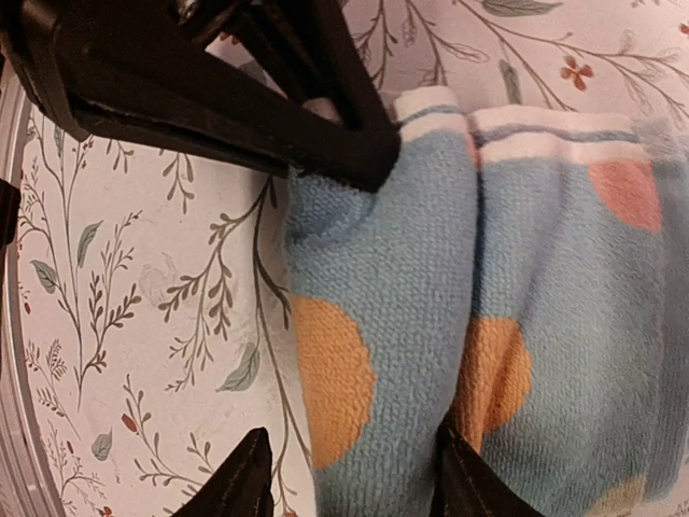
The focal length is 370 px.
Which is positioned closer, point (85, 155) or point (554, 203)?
point (554, 203)

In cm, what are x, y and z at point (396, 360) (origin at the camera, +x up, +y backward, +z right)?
(-2.2, -7.4, 1.0)

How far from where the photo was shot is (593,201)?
0.305 ft

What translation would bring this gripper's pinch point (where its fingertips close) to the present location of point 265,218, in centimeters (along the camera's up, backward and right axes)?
(6.6, -3.5, -3.0)

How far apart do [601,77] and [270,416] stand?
0.178 meters

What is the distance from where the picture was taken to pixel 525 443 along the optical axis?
88mm

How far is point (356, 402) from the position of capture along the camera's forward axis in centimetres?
7.3

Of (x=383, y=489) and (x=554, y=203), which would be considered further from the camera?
(x=554, y=203)

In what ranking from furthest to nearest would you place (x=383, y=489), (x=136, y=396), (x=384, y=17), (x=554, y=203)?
(x=136, y=396) > (x=384, y=17) > (x=554, y=203) > (x=383, y=489)

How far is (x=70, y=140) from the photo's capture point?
15.7cm

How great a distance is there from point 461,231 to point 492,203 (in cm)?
1.8

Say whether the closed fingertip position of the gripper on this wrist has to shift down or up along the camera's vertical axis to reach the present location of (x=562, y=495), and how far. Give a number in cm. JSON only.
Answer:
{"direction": "down", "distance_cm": 2.5}

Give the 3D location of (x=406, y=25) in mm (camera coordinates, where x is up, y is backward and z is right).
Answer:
(88, -119, 23)

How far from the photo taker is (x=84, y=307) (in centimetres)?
15.0

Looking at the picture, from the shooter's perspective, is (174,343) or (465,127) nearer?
(465,127)

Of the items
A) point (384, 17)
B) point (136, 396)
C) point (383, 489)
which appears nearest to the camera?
point (383, 489)

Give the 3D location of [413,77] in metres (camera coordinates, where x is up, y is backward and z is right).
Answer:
(0.064, -0.118, 0.024)

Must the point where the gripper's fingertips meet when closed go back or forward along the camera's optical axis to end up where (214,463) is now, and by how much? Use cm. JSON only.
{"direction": "forward", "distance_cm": 3.8}

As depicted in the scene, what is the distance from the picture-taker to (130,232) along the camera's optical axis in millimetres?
143

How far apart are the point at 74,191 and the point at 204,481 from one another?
0.157 metres

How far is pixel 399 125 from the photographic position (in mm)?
97

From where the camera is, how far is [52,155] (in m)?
0.162

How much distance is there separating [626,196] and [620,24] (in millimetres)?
81

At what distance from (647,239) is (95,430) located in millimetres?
254

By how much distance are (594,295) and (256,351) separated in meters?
0.114

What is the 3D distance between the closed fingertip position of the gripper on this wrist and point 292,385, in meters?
0.038

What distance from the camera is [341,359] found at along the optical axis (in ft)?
0.249
